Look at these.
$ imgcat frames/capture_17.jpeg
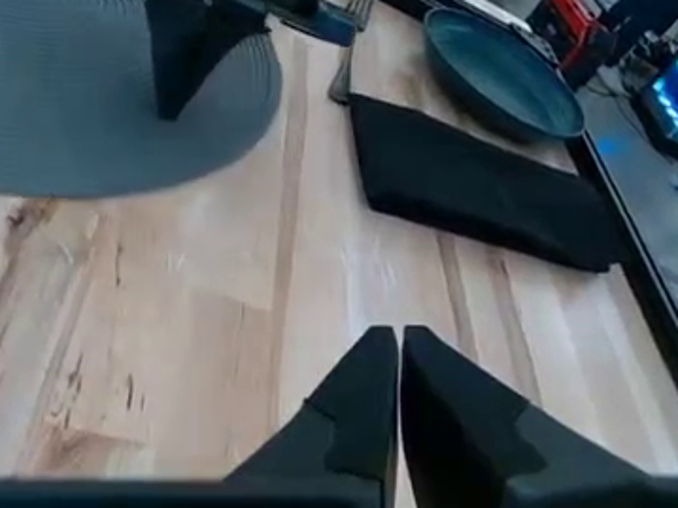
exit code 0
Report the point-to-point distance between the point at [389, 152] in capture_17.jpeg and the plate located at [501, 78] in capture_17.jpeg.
about 27.4 cm
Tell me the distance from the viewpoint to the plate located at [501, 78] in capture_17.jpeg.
about 65.3 cm
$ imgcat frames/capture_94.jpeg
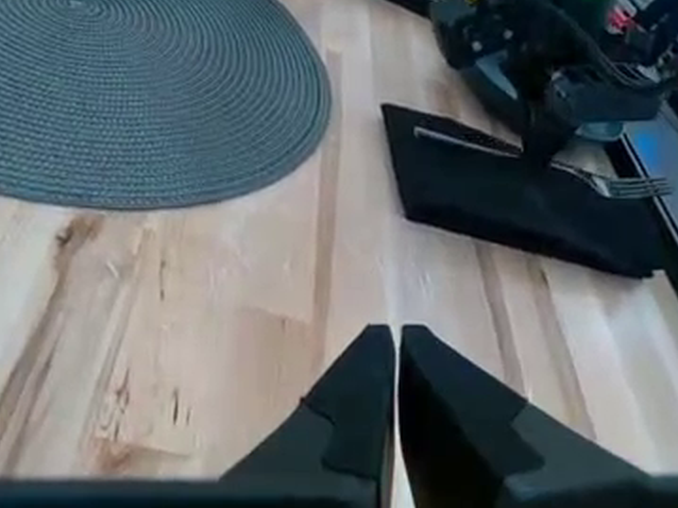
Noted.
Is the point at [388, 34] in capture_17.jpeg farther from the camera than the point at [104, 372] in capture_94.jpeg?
yes
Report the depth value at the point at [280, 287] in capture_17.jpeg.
about 32.7 cm
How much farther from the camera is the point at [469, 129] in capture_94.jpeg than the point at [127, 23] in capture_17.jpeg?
9.4 cm
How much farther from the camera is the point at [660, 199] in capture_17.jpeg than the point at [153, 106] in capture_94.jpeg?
254.3 cm
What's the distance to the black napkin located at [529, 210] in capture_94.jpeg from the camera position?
about 45.7 cm
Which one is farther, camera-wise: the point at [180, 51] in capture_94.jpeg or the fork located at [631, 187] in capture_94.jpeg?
the fork located at [631, 187] in capture_94.jpeg
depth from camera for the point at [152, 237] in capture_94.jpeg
about 31.1 cm
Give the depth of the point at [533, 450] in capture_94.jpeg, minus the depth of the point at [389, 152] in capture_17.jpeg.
-38.1 cm
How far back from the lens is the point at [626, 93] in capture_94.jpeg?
about 37.0 cm
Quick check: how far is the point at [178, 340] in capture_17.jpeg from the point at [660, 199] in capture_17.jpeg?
about 310.9 cm
